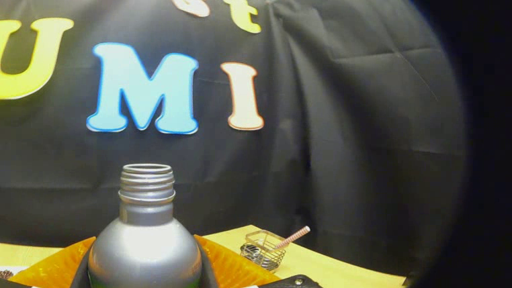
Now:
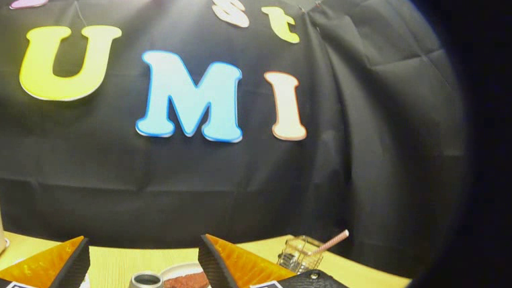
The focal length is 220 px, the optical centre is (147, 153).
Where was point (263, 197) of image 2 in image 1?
[221, 188]
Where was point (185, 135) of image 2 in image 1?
[138, 129]
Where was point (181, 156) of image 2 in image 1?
[135, 150]
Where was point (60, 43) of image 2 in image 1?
[8, 37]
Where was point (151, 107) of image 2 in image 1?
[103, 101]
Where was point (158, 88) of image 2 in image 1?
[110, 82]
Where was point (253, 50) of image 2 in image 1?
[211, 41]
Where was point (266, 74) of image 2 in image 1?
[223, 65]
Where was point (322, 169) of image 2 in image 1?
[280, 158]
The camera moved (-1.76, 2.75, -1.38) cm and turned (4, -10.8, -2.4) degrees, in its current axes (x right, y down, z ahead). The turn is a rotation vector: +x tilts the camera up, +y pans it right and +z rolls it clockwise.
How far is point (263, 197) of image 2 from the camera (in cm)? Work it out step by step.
In image 1: (221, 188)
Lens distortion: too large to triangulate
Depth by eye ≈ 65.3 cm
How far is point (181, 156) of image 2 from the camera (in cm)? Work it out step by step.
In image 1: (135, 150)
Lens distortion: small
Without the rotation = (135, 150) rotated by (-4, 10.8, 2.4) degrees = (176, 166)
Shift in y = 166 - 156 = 10 px
Pixels from centre = 166 - 153 = 13 px
Depth = (focal length · move down - pixels from centre · move ahead) / shift = (220 · 2.75 - 13 · (-1.38)) / 10 = (605 - (-17.94)) / 10 = 622.94 / 10 = 62.3 cm
